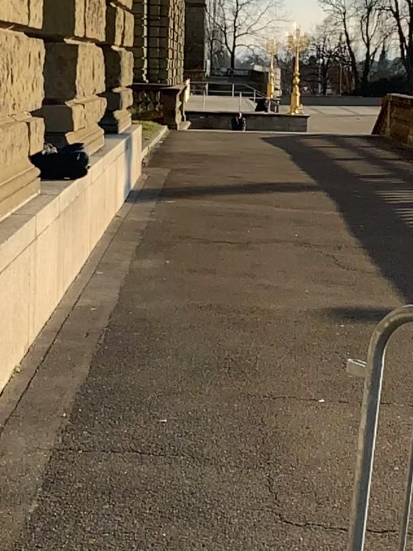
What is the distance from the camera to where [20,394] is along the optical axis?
5.02 m

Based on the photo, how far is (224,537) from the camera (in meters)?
3.75

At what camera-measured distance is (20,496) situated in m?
3.98

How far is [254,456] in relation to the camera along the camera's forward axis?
175 inches

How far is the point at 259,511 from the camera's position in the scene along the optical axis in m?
3.95
